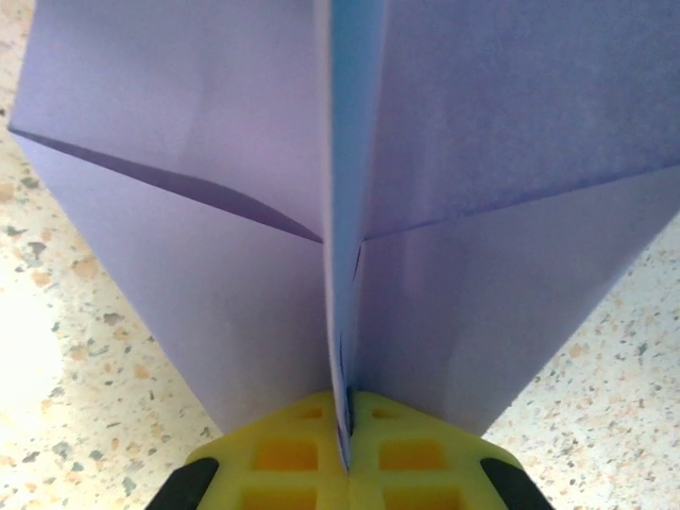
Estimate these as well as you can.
1. how far is pixel 247,36 from pixel 587,278 in real life
[a] 15.8 cm [b] 8.8 cm [c] 4.9 cm
b
2. Tell me the distance from the viewpoint to pixel 307,72.
[a] 11.7 cm [b] 7.4 cm
b
3. Let me know the depth of pixel 587,278.
[a] 17.1 cm [b] 9.5 cm
b
4. Is it pixel 550,74 or pixel 651,466 that's farther from the camera?
[a] pixel 651,466 [b] pixel 550,74
a
5. Measure the straight-line distance from pixel 651,466 to pixel 307,72.
[a] 17.1 cm [b] 11.6 cm [c] 25.3 cm
a
6. What's the distance to pixel 84,400 from the camera position?
[a] 7.6 cm [b] 1.8 cm [c] 0.9 cm [d] 3.7 cm
a
7. Give the 3D distance separating pixel 550,74 and pixel 126,113.
[a] 7.8 cm [b] 1.1 cm [c] 4.1 cm [d] 2.1 cm
a
